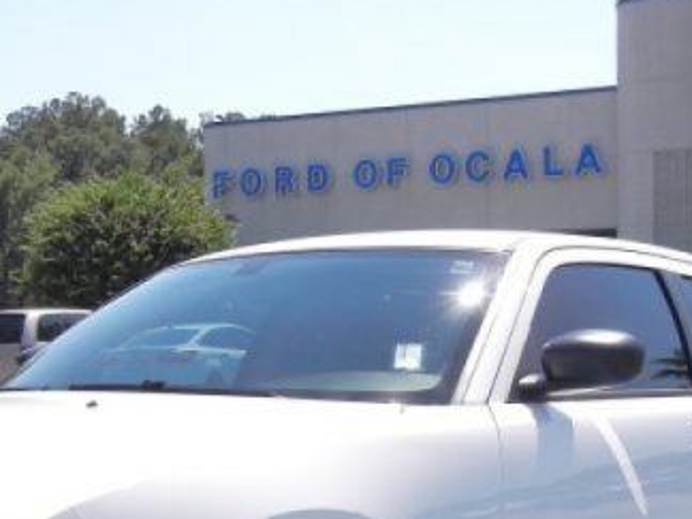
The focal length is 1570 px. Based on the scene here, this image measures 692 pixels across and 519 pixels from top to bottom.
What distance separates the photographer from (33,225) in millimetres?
42679

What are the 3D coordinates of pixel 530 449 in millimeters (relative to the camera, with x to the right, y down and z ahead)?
(448, 463, 3829)

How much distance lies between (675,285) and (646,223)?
36.5m

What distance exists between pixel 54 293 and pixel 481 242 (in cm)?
3719

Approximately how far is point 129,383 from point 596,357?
1240mm

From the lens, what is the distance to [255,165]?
4628cm

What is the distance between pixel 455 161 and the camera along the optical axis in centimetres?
4387

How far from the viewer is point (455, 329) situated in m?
4.02

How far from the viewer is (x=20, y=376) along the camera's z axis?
458cm

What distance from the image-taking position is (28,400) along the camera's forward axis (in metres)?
3.92

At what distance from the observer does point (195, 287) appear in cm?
467

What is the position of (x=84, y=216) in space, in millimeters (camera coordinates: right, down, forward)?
(-6860, -1127, 40912)

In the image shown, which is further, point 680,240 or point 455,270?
point 680,240

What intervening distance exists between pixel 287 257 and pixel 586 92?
38843mm

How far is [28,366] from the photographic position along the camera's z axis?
15.3ft

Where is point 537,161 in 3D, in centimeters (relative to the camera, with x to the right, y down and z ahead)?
(511, -261, 4312)

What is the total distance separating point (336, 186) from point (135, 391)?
41.3 meters

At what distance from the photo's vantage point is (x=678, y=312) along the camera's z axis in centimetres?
490

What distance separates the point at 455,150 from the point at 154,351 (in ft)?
131
